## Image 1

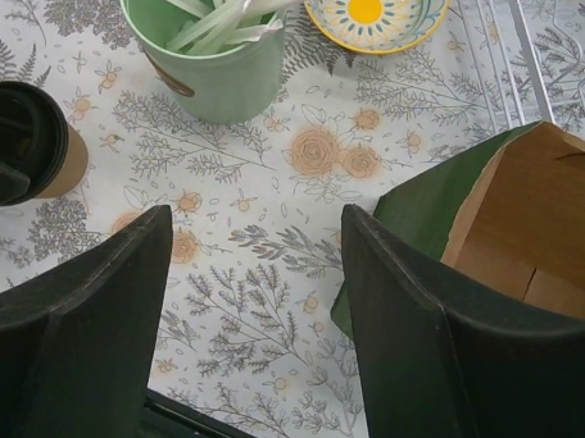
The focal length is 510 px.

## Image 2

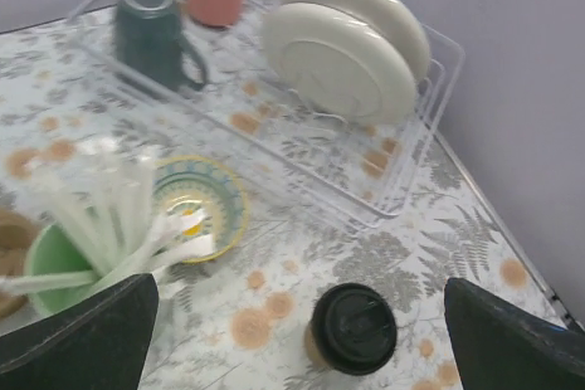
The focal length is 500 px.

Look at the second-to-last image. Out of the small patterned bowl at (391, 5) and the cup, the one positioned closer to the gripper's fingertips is the cup.
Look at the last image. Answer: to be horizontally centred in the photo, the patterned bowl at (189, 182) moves right.
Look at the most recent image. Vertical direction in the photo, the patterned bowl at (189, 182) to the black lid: down.
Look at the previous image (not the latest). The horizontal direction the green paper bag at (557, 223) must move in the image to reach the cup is left.
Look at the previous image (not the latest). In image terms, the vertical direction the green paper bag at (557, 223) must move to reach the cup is up.
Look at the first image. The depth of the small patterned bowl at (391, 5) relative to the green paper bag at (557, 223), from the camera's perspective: farther.
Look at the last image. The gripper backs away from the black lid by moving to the left.
